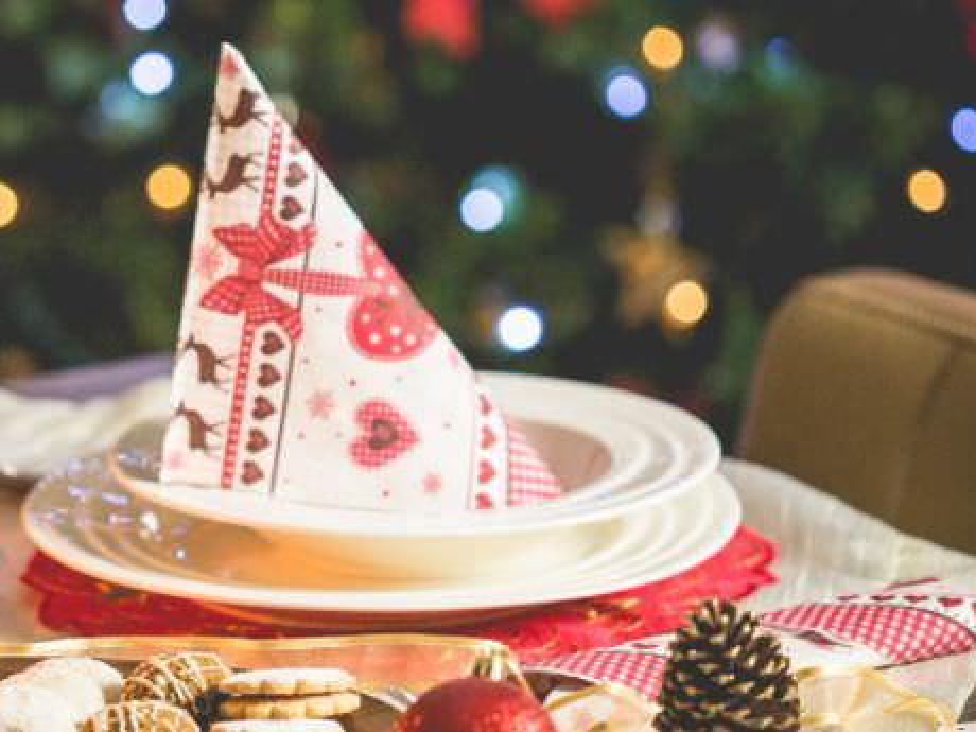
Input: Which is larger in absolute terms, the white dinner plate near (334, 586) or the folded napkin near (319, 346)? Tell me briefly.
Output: The bigger one is the white dinner plate.
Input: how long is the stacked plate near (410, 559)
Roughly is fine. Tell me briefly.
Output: close to 27 centimetres
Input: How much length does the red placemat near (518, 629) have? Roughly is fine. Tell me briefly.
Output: It measures roughly 28 centimetres.
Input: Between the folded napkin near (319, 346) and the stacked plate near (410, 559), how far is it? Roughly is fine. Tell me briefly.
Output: 9 centimetres
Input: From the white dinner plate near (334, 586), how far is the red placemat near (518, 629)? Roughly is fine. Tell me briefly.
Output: Roughly 7 centimetres in a straight line.
